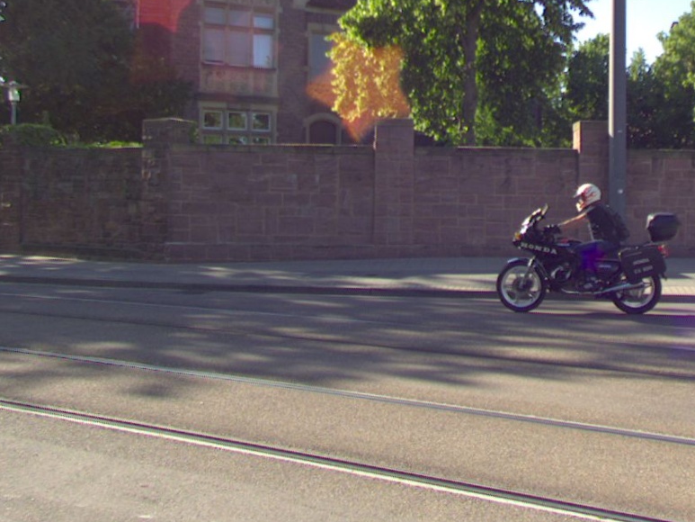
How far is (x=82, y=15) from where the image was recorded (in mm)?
29323

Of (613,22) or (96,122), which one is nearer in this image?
(613,22)

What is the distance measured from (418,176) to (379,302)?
5.14 m

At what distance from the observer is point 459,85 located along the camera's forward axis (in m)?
28.8

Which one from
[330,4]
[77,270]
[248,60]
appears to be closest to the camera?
[77,270]

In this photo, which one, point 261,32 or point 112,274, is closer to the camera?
point 112,274

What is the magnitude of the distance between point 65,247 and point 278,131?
23.5 metres

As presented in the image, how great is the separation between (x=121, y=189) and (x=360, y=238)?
5075 millimetres

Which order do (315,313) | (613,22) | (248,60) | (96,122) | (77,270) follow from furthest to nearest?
(248,60) → (96,122) → (77,270) → (613,22) → (315,313)

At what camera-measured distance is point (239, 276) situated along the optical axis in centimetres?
1583

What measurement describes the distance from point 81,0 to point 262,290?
18620 millimetres

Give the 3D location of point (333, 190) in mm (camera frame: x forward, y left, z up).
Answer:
(17766, 243, 1358)

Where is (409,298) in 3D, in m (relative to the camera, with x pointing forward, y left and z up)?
(13.57, -0.96, -0.54)

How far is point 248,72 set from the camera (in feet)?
138

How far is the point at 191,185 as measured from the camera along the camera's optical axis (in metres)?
18.0

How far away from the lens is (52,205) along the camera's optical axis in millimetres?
20445

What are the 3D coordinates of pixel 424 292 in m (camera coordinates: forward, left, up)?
(13.52, -1.18, -0.46)

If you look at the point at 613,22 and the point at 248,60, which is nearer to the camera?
the point at 613,22

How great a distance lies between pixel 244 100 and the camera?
42146 mm

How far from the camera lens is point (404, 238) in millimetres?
17643

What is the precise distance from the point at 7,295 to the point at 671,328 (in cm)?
1022

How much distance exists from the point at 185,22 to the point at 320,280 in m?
28.8

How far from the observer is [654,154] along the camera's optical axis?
56.6 feet
